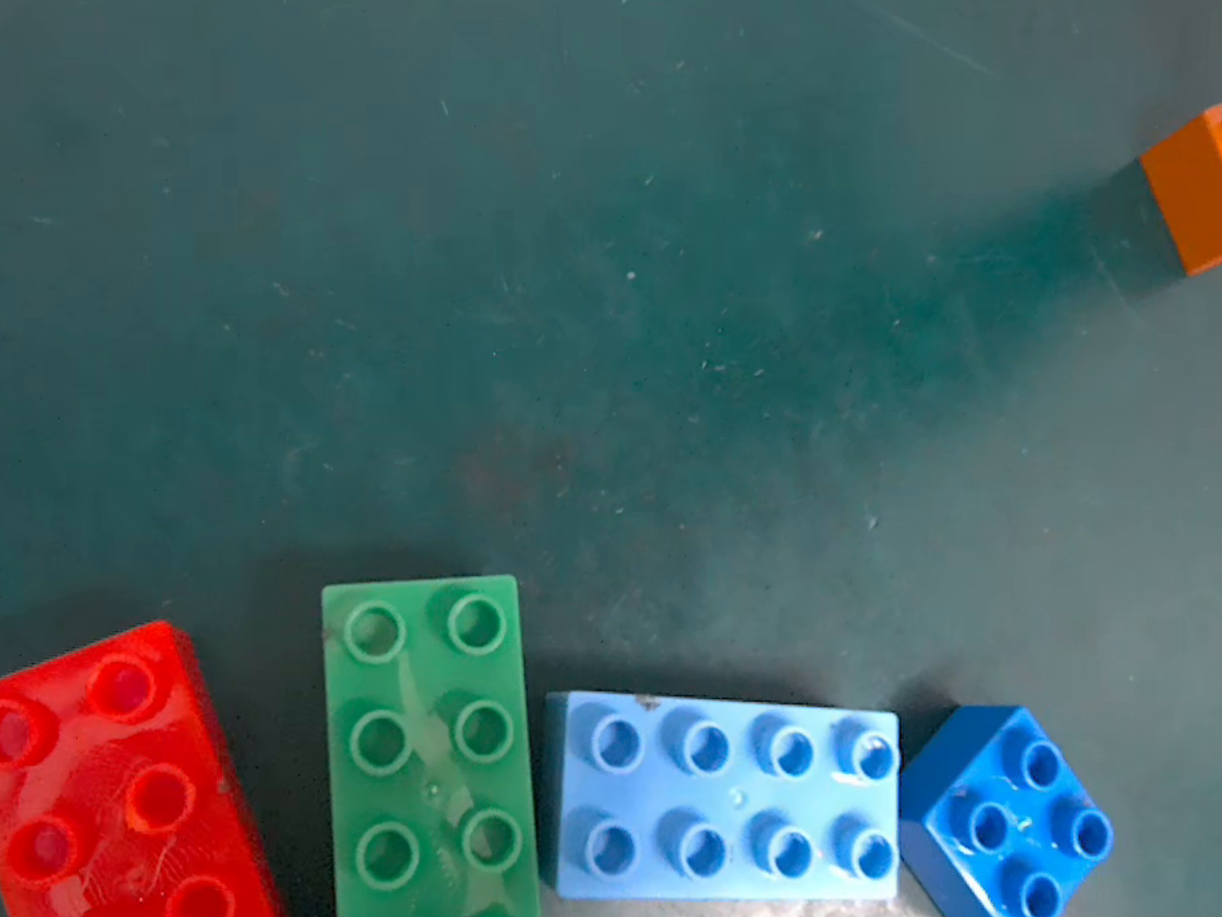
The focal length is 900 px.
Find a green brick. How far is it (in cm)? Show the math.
Pixel: (431, 796)
Opposite edges: (331, 805), (533, 793)
Apparent size = sqrt((533 - 331)^2 + (805 - 793)^2) = 202 px
Actual size ≈ 3.1 cm
Distance = focal length * actual size / apparent size = 900 * 3.1 / 202 = 13.8 cm
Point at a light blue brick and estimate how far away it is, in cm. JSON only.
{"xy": [726, 796], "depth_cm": 15.3}
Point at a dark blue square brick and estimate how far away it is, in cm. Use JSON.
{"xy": [1006, 824], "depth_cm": 16.3}
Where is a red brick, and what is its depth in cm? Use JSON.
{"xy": [125, 852], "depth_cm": 12.9}
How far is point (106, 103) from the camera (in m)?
0.158
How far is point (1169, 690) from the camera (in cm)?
20.4
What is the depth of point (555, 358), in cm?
17.5
